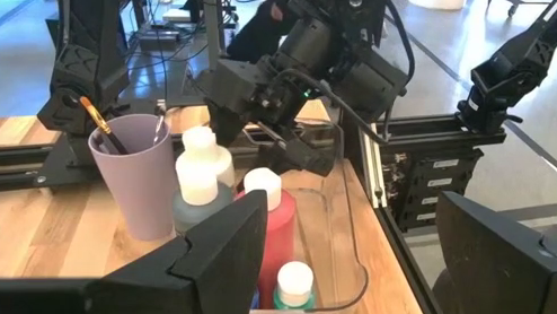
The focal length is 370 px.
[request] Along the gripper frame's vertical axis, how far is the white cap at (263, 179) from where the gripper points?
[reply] 2.6 inches down.
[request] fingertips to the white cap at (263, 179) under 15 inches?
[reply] Yes.
